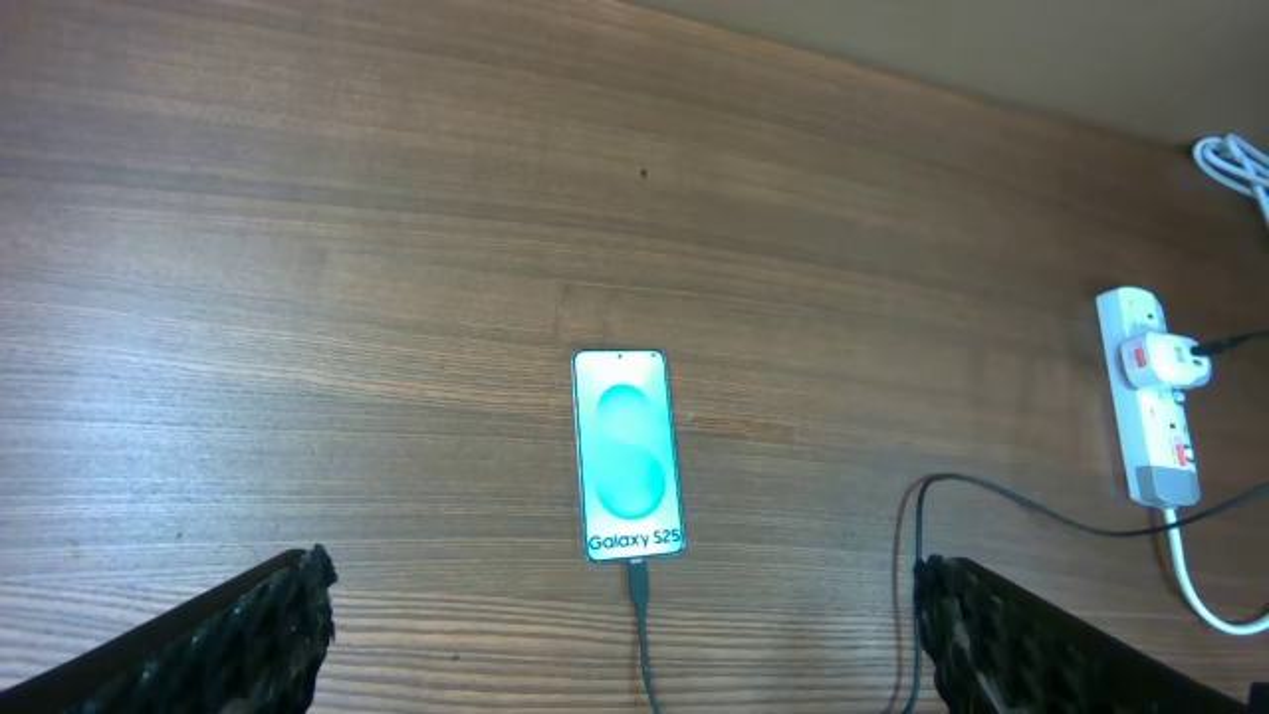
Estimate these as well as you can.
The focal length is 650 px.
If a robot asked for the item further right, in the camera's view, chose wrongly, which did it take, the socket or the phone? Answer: the phone
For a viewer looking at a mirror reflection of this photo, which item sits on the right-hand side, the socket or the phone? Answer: the phone
